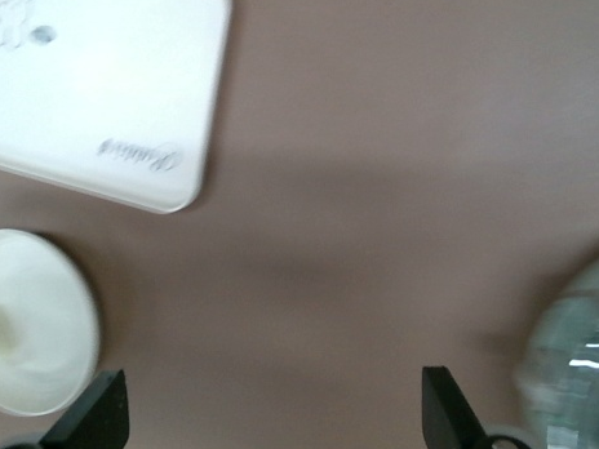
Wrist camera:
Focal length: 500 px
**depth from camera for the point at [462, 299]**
0.412 metres.

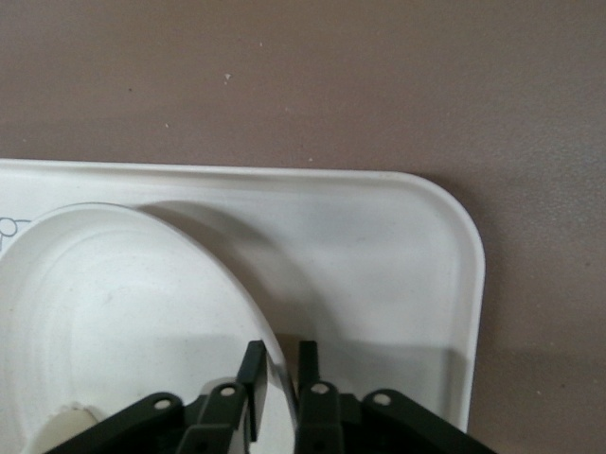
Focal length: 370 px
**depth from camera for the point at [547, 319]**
0.131 metres.

